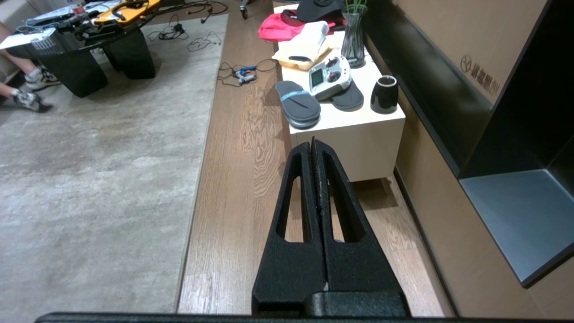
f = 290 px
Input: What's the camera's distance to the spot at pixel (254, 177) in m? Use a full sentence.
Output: Along the camera's viewing axis, the spot at pixel (254, 177) is 1.36 m out.
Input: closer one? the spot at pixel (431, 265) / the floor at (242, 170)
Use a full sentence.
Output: Of the spot at pixel (431, 265) and the floor at (242, 170), the lower depth value goes to the spot at pixel (431, 265).
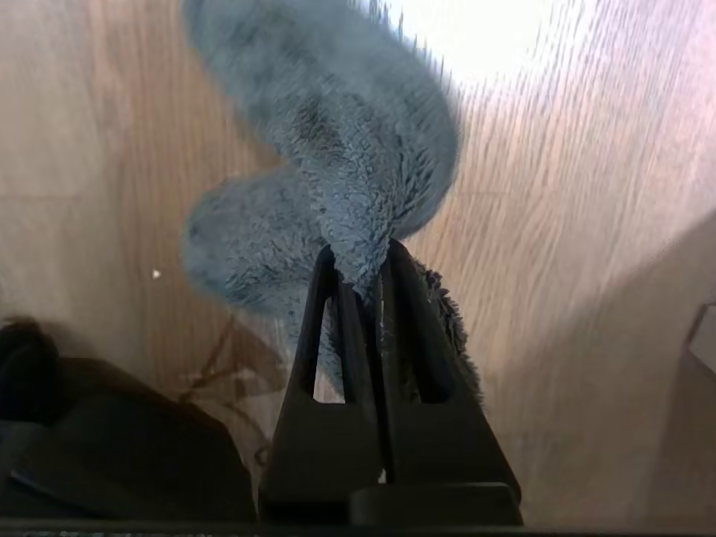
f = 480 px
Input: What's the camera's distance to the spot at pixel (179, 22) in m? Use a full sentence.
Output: Along the camera's viewing axis, the spot at pixel (179, 22) is 0.38 m out.
